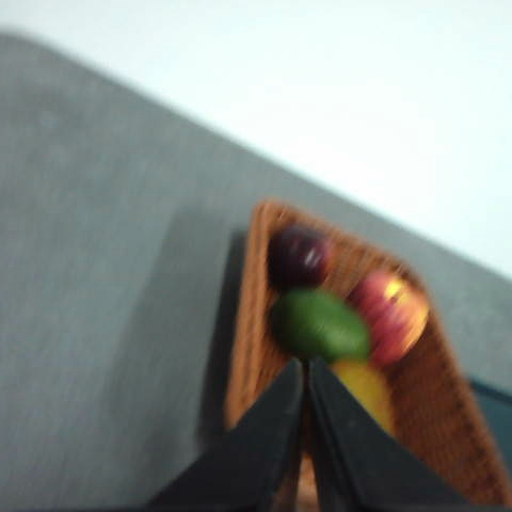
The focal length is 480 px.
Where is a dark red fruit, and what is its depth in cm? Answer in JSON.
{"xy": [299, 256], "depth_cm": 42.1}
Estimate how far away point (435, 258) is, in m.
0.785
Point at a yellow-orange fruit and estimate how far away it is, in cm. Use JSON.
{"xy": [368, 389], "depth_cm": 32.0}
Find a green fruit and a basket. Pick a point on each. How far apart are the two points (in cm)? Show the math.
Green fruit: pixel (318, 323), depth ≈ 35.6 cm
Basket: pixel (443, 405), depth ≈ 37.6 cm
Difference in the image plane ≈ 11.7 cm
Depth difference = 37.6 - 35.6 = 2.0 cm
Straight-line distance = √(difference in the image plane² + depth difference²) = √(11.7² + 2.0²) = 11.9 cm
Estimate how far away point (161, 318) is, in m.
0.359
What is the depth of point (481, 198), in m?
0.814
